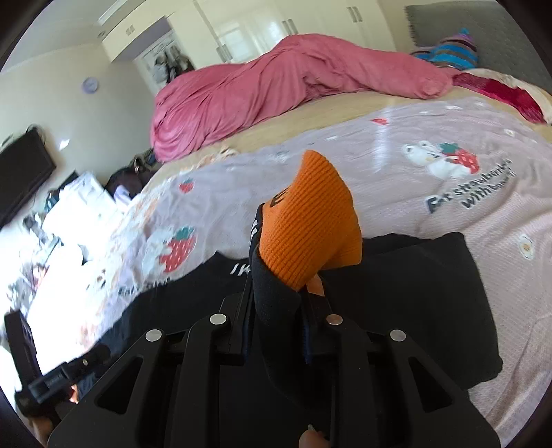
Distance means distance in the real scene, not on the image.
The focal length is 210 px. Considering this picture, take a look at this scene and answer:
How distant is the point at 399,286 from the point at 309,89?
1.075m

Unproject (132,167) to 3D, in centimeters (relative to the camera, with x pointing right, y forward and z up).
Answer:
(-137.3, 165.4, 57.3)

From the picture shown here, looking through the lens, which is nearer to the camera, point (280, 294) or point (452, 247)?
point (280, 294)

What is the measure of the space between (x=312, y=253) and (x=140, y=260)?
0.464m

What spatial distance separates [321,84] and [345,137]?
2.262 ft

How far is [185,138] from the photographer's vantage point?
3.349 ft

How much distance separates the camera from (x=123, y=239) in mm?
590

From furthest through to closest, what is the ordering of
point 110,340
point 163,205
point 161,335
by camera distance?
point 163,205 → point 110,340 → point 161,335

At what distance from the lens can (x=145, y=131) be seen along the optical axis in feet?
7.419

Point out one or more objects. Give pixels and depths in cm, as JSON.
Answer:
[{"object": "orange cuff", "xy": [307, 224], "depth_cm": 7.8}]

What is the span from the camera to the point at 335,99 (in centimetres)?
83.6

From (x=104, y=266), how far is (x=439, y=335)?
2.641ft

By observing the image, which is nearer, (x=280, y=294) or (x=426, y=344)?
(x=280, y=294)

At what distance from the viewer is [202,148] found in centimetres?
103.4

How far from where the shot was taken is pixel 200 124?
0.949m

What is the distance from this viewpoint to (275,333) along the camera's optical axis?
0.262 feet

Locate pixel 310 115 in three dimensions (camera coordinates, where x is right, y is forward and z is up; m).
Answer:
(0.143, 0.752, 0.443)

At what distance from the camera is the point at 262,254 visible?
83 mm
